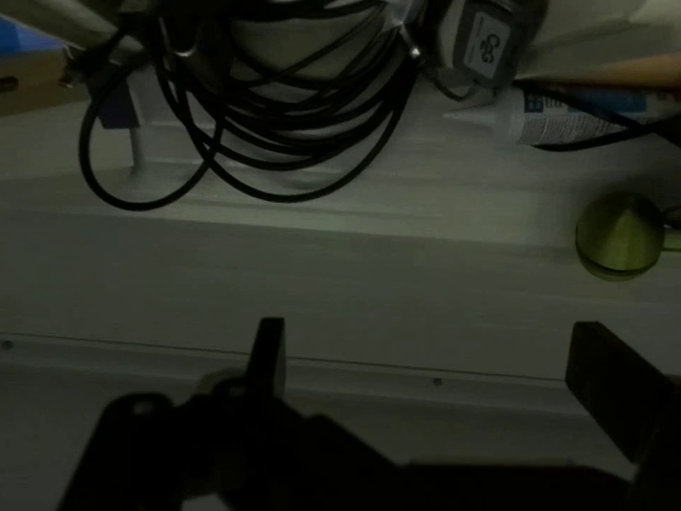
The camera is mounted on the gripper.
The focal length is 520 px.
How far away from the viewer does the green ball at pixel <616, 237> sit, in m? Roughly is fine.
0.39m.
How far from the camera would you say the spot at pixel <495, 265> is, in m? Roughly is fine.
0.43m.
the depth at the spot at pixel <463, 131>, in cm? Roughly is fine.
40cm.
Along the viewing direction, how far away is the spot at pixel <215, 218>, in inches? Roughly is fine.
17in.
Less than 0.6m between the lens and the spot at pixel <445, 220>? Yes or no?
Yes.
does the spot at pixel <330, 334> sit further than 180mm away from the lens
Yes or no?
Yes.
